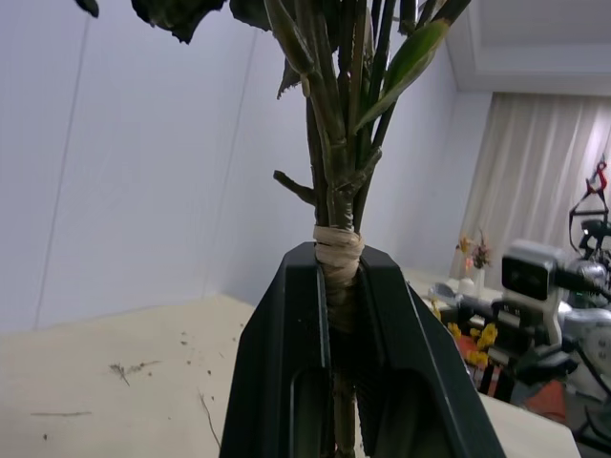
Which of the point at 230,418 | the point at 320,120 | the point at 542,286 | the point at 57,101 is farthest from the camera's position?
the point at 57,101

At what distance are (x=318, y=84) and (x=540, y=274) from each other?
1.003 ft

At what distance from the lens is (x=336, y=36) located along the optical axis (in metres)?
0.078

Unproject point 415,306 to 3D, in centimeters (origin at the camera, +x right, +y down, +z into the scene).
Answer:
(2.0, 1.4, 6.7)

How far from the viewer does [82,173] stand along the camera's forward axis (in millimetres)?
542

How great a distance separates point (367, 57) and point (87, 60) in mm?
567

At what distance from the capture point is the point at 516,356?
1.065 ft

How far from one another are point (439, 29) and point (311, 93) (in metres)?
0.028

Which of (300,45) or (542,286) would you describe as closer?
(300,45)

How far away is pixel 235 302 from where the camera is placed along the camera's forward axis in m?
0.865

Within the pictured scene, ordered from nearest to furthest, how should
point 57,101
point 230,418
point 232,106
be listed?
point 230,418
point 57,101
point 232,106

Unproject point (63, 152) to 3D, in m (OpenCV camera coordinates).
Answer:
(-0.334, -0.109, 0.513)

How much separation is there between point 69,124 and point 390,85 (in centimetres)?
56.6

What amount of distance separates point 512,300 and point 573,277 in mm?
51

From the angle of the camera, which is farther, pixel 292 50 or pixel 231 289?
pixel 231 289

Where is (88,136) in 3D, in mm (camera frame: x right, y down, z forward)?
(-312, -135, 536)

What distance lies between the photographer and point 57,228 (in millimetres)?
530

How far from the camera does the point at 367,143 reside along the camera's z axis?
0.248ft

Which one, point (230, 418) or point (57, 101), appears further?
point (57, 101)

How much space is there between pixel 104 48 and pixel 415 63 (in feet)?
1.919

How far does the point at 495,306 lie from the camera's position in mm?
345

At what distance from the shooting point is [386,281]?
0.073 metres

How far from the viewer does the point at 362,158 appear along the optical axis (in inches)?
2.98
